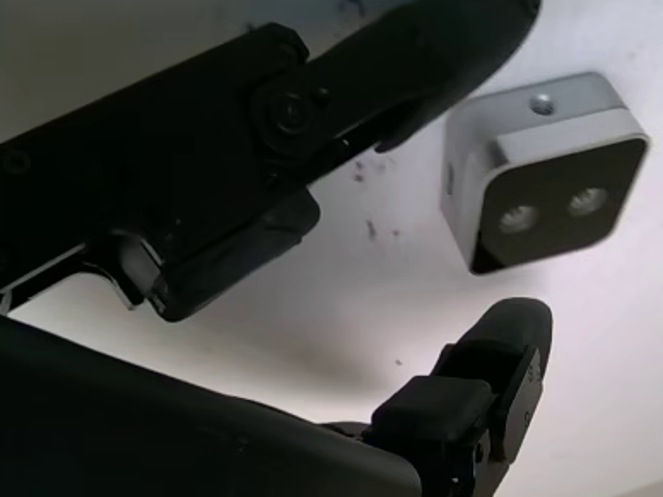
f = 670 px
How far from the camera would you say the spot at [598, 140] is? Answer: ~139 mm
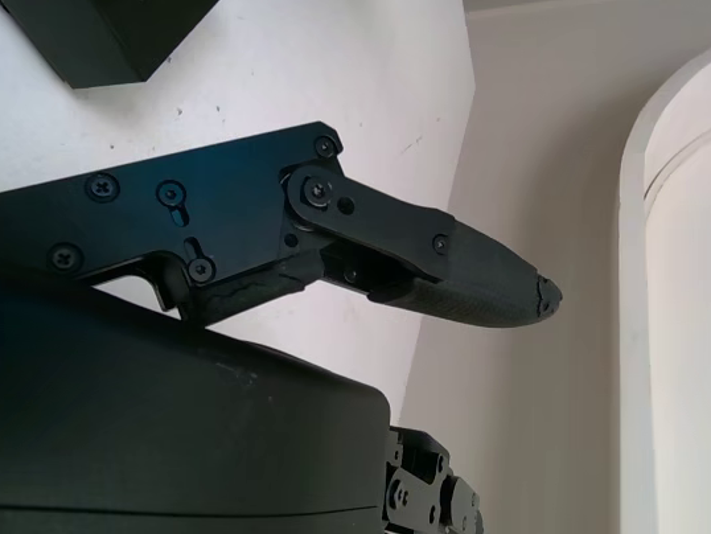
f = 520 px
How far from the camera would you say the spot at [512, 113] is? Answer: ~1137 mm
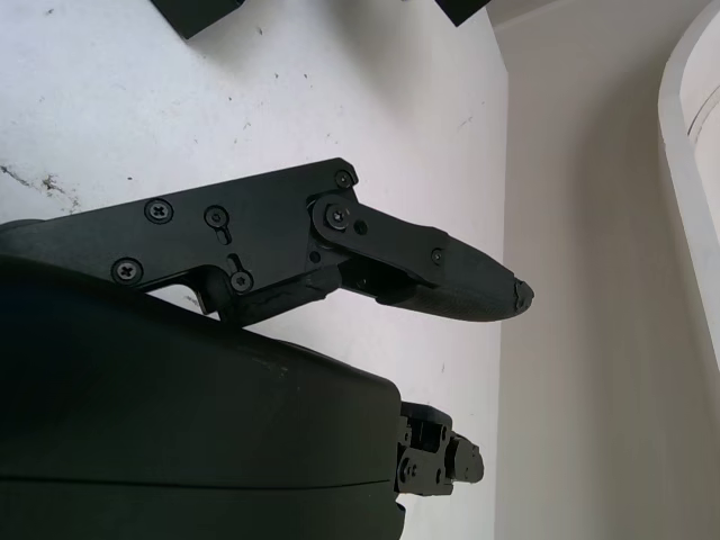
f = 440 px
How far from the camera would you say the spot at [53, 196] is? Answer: ~153 mm
